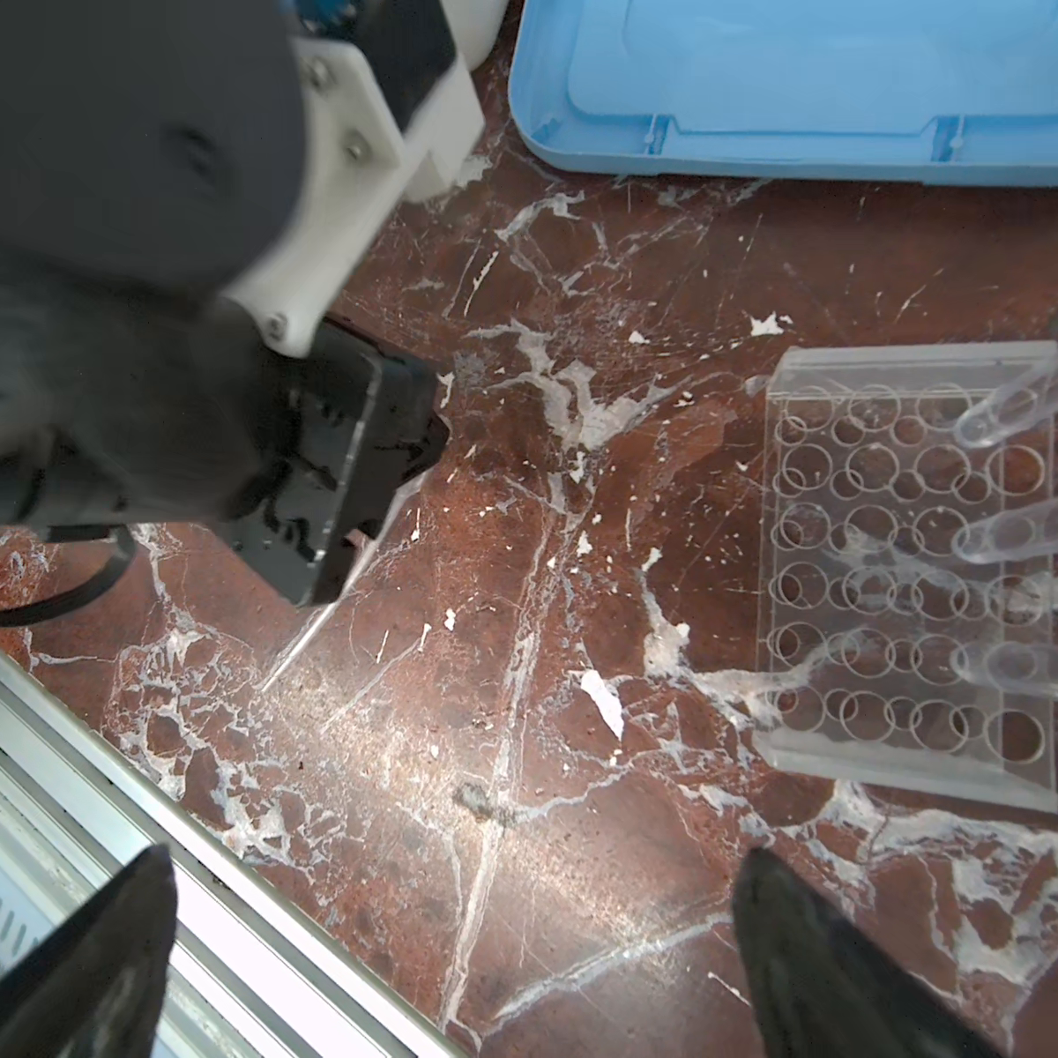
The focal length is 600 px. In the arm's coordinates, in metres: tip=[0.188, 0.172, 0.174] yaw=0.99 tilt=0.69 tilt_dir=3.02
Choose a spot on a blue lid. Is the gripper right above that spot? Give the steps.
Blue lid: pixel (1036, 93)
Where the gripper would land: (576, 716)
Gap right in the picture ~ 0.173 m
Gap up in the picture ~ 0.214 m
Picture right, in the arm's axes = (cos(yaw), sin(yaw)) = (cos(0.99), sin(0.99)) = (0.549, 0.836)
Picture up, in the arm's axes = (-sin(yaw), cos(yaw)) = (-0.836, 0.549)
Move = gap right * picture right + gap up * picture up = 0.173 * (0.549, 0.836) + 0.214 * (-0.836, 0.549) = (-0.084, 0.262) m
New position = tip + move = (0.188, 0.172) + (-0.084, 0.262) = (0.104, 0.434) m
Length of the move = sqrt((-0.084)**2 + 0.262**2) = 0.275 m
Lined up (within 0.02 m)? 0.275 >= 0.02, so no
